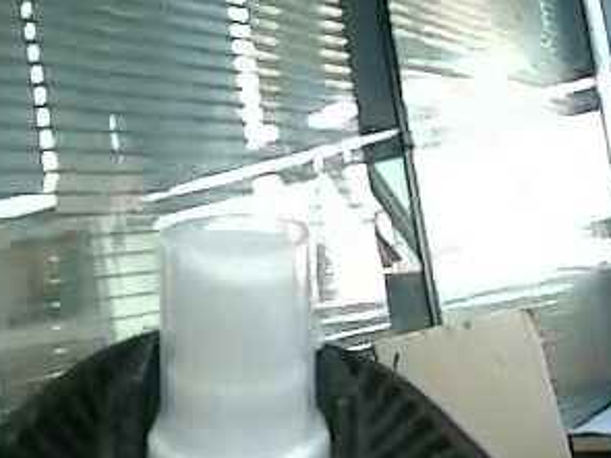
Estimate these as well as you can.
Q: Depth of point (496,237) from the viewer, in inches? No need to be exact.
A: 61 in.
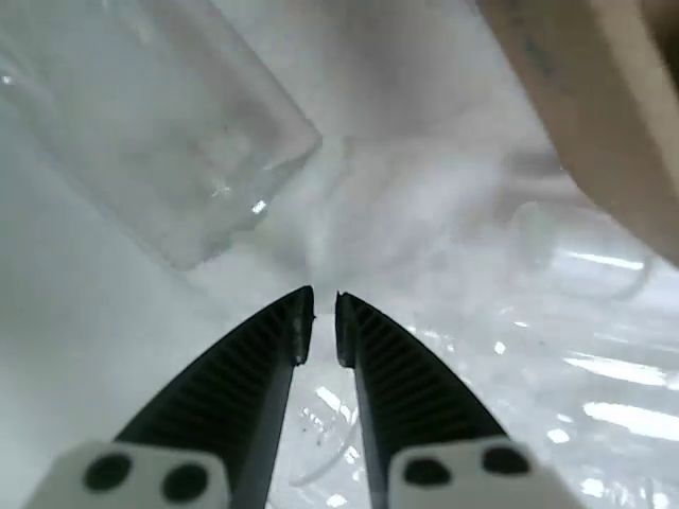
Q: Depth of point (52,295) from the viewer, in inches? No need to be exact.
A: 6 in.
